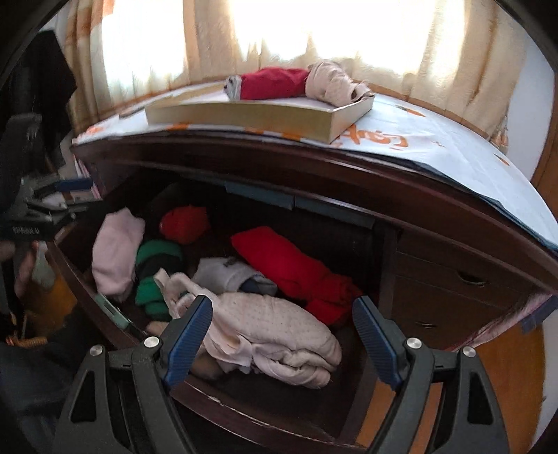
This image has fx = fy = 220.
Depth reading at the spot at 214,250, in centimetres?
27 cm
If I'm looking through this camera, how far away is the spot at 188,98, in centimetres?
29 cm
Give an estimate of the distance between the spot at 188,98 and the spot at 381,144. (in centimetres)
33 cm
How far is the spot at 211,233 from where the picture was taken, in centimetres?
29 cm
